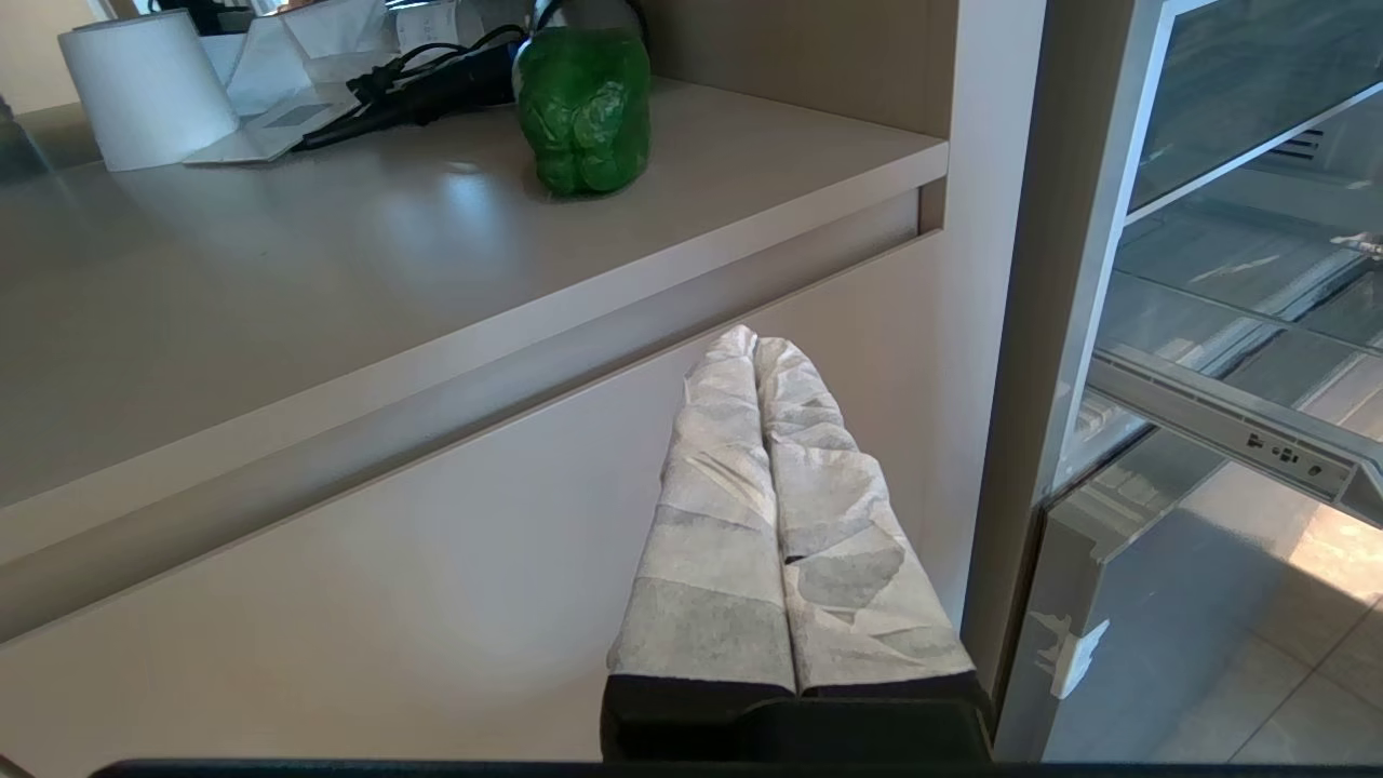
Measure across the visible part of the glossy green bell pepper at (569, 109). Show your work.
True size ≈ 6.6 cm
Edges: (517, 111), (649, 108)
Size in the image = √((649 - 517)² + (111 - 108)²) = 132 px
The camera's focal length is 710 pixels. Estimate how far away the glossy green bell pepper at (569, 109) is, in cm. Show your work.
Distance = focal length × true size / size in the image = 710 × 6.6 / 132 = 35.5 cm
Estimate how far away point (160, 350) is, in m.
0.294
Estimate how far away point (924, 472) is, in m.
0.514
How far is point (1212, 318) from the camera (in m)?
0.687
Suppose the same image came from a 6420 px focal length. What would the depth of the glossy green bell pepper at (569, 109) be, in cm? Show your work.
Distance = focal length × true size / size in the image = 6420 × 6.6 / 132 = 321.0 cm
